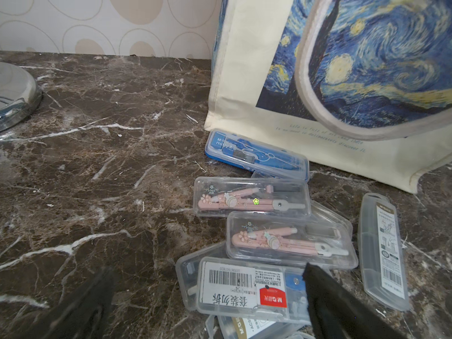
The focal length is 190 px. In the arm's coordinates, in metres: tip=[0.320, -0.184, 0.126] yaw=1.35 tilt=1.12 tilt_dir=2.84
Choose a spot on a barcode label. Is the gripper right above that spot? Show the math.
Barcode label: pixel (241, 282)
Where the gripper would land: (189, 298)
Gap right in the image ≈ 0.042 m
Gap up in the image ≈ 0.008 m
Image right, in the arm's axes = (cos(yaw), sin(yaw)) = (cos(1.35), sin(1.35)) = (0.219, 0.976)
Image up, in the arm's axes = (-sin(yaw), cos(yaw)) = (-0.976, 0.219)
Move = gap right × image right + gap up × image up = 0.042 × (0.219, 0.976) + 0.008 × (-0.976, 0.219) = (0.001, 0.043) m
Target = tip + move = (0.320, -0.184) + (0.001, 0.043) = (0.321, -0.141) m
Length of the move = √(0.001² + 0.043²) = 0.043 m
Lined up (within 0.02 m)? 0.043 ≥ 0.02, so no
